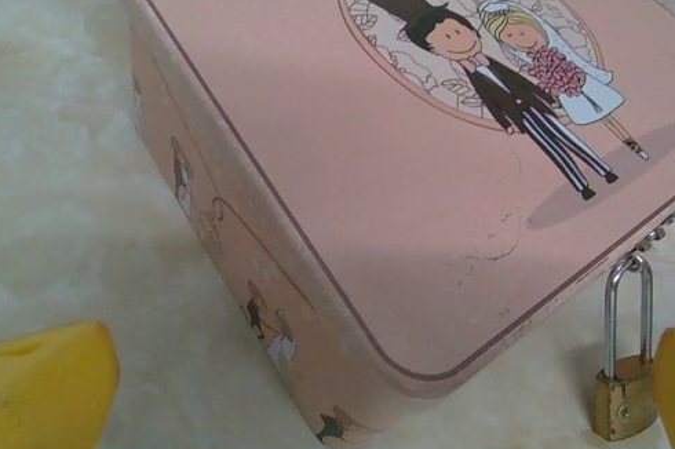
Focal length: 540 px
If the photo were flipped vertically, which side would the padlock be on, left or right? Right
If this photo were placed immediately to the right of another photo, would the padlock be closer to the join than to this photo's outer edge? No
